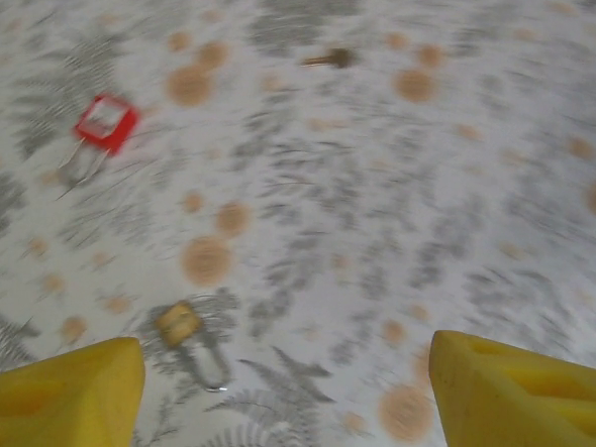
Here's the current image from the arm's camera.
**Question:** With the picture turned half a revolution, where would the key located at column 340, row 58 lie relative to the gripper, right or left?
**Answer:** left

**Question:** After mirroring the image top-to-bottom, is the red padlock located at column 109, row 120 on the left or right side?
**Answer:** left

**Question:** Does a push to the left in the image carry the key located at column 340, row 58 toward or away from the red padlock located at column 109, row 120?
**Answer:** toward

